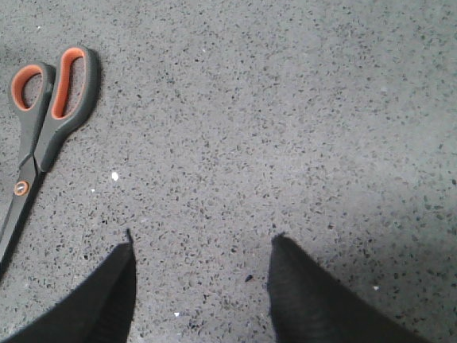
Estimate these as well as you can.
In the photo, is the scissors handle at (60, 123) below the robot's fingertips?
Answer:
No.
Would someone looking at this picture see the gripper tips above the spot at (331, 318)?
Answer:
Yes.
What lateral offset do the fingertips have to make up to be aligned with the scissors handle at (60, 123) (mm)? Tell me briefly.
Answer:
104 millimeters to the left, approximately.
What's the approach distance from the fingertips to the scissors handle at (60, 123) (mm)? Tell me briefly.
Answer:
Something like 181 millimeters.
